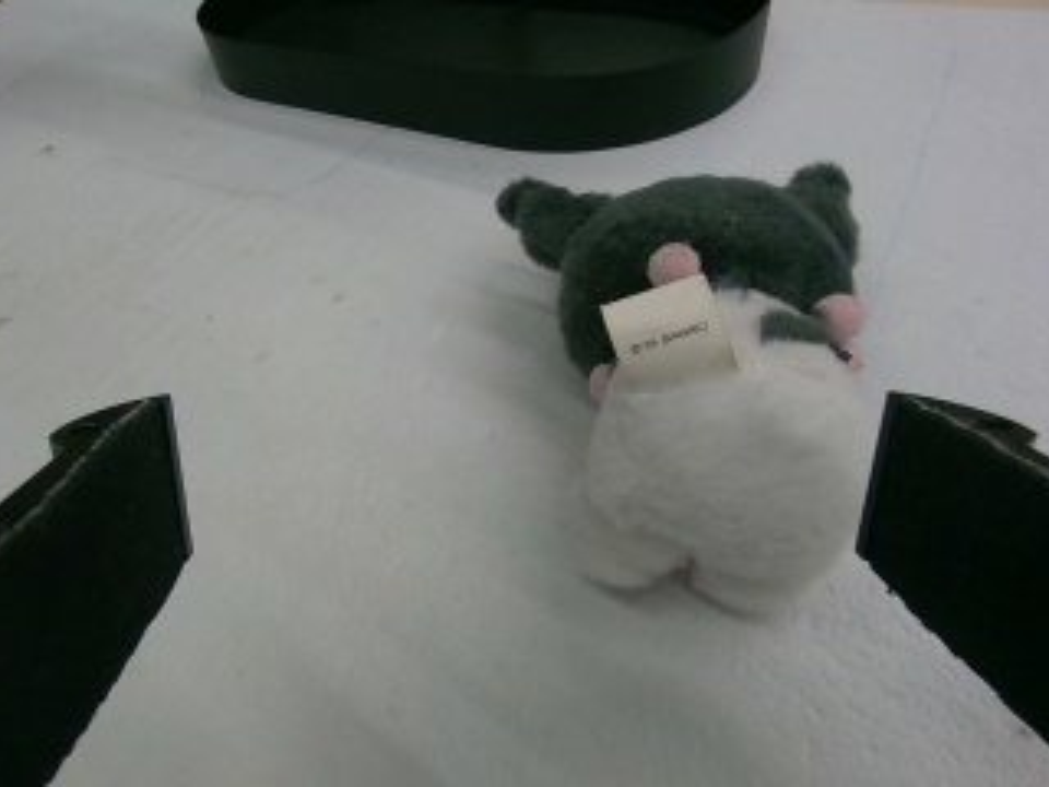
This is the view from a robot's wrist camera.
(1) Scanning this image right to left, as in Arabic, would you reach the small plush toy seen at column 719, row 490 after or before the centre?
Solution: before
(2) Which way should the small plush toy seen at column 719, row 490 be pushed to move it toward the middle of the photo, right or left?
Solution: left
